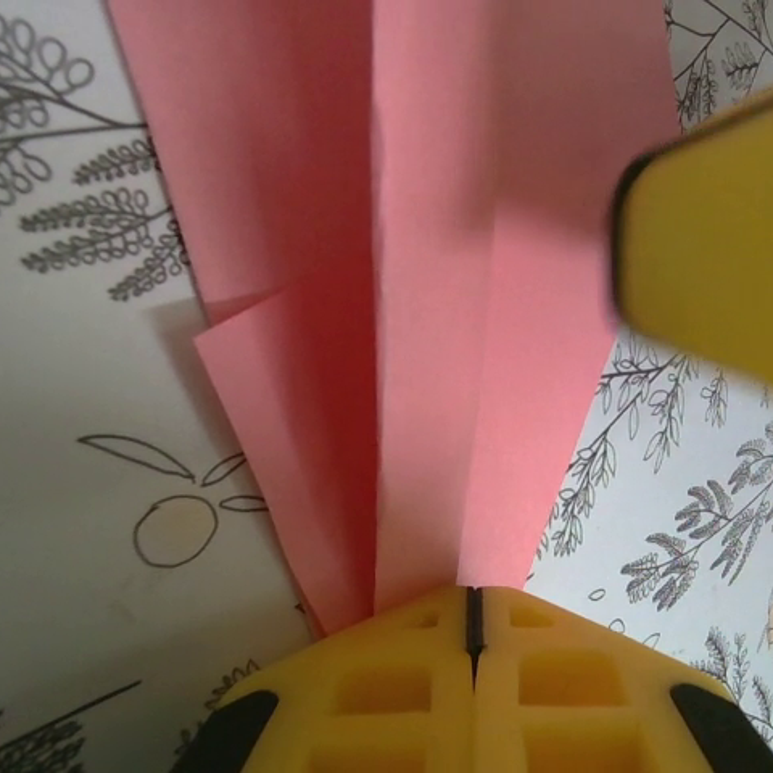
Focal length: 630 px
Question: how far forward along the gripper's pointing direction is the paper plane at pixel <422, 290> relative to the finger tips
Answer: 12 millimeters

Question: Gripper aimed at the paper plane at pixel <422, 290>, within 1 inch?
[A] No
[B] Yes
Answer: [A] No

